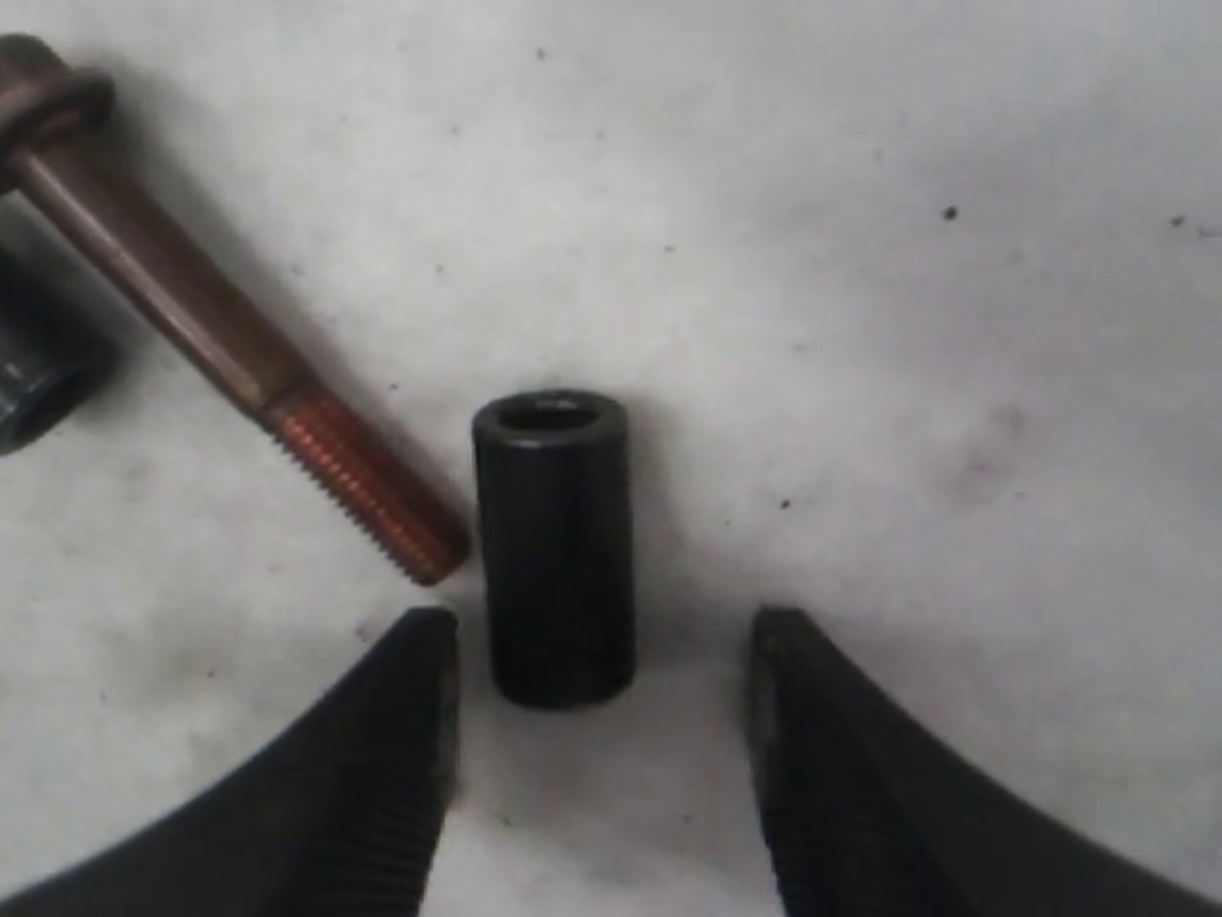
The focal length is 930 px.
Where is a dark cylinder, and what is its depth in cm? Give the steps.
Location: (548, 447)
Edge pixels: (549, 392), (563, 706)
Size in pixels = sqrt((563 - 549)^2 + (706 - 392)^2) = 314 px
Actual size: about 3.7 cm
Depth = focal length * actual size / size in pixels = 930 * 3.7 / 314 = 11.0 cm
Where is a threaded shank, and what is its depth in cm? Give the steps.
Location: (325, 434)
Edge pixels: (293, 400), (453, 569)
Size in pixels = sqrt((453 - 293)^2 + (569 - 400)^2) = 233 px
Actual size: about 2.8 cm
Depth = focal length * actual size / size in pixels = 930 * 2.8 / 233 = 11.2 cm
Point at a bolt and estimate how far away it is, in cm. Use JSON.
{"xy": [52, 161], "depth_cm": 10.0}
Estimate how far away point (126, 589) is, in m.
0.130
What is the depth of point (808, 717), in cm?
9.5
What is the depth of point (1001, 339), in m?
0.109
